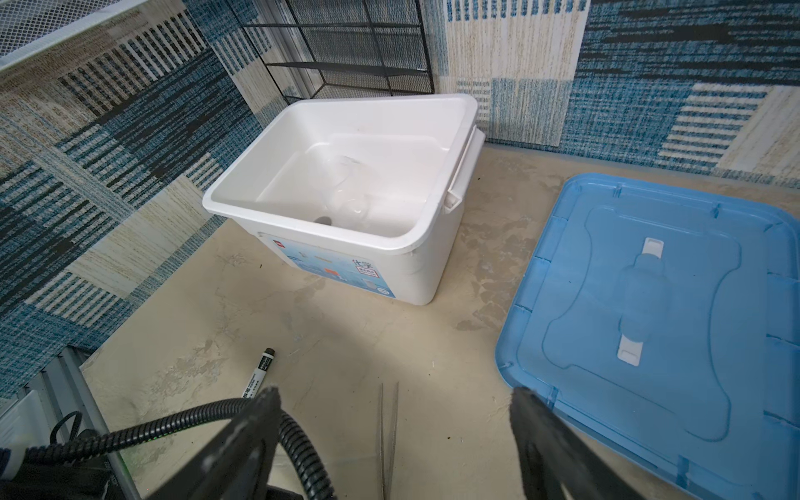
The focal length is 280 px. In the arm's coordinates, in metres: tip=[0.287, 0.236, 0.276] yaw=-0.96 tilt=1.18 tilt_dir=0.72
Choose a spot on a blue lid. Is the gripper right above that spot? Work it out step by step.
Blue lid: at (651, 334)
Where the gripper would land: (457, 467)
Offset right in the picture: about 0.226 m
Offset up in the picture: about 0.103 m
Picture right, in the arm's axes = (cos(yaw), sin(yaw)) = (cos(-0.96), sin(-0.96)) = (0.574, -0.819)
Picture up, in the arm's axes = (-sin(yaw), cos(yaw)) = (0.819, 0.574)
Move = offset right * picture right + offset up * picture up = 0.226 * (0.574, -0.819) + 0.103 * (0.819, 0.574) = (0.214, -0.126) m
Target = tip + move = (0.287, 0.236) + (0.214, -0.126) = (0.501, 0.110) m
Length of the move = sqrt(0.214^2 + (-0.126)^2) = 0.248 m
Lined up (within 0.02 m)? 0.248 >= 0.02, so no
